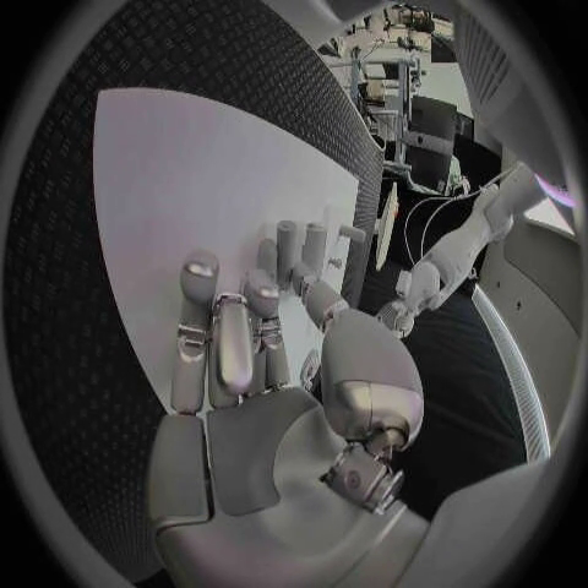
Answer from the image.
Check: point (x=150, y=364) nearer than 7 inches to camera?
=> yes
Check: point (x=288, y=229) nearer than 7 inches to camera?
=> yes
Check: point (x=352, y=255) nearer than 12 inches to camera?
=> no
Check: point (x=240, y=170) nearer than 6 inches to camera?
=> yes
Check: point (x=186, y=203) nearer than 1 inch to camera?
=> no
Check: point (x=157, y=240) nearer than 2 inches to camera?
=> no
